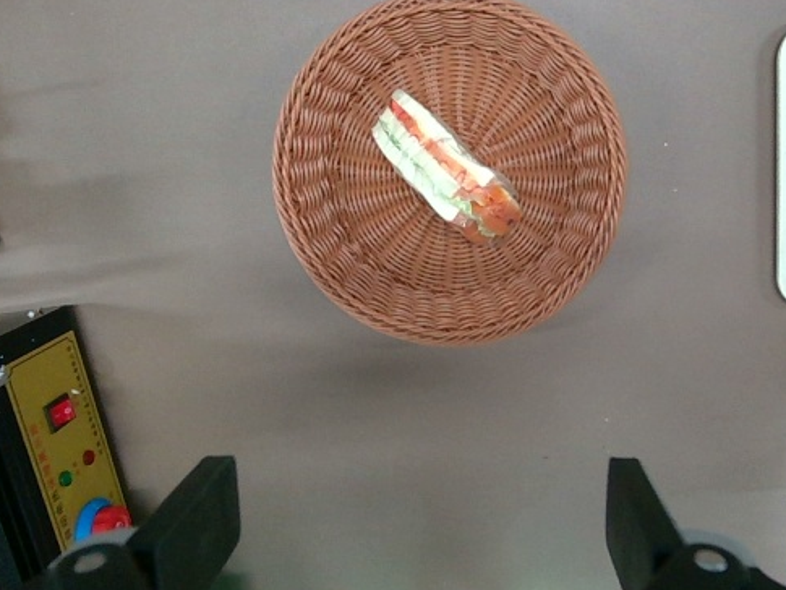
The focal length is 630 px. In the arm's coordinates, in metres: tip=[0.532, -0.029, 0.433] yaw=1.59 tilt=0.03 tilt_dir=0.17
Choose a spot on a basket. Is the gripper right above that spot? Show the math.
Basket: pixel (514, 88)
Going straight down, the gripper lands at: (456, 233)
Error right in the picture ≈ 0.053 m
Error up in the picture ≈ 0.128 m
Picture right, in the arm's axes = (cos(yaw), sin(yaw)) = (cos(1.59), sin(1.59)) = (-0.019, 1.000)
Picture up, in the arm's axes = (-sin(yaw), cos(yaw)) = (-1.000, -0.019)
Move = error right × picture right + error up × picture up = 0.053 × (-0.019, 1.000) + 0.128 × (-1.000, -0.019) = (-0.129, 0.051) m
Goal = tip + move = (0.532, -0.029) + (-0.129, 0.051) = (0.403, 0.022) m
Distance to move = √((-0.129)² + 0.051²) = 0.139 m
Lined up (within 0.02 m)? 0.139 ≥ 0.02, so no
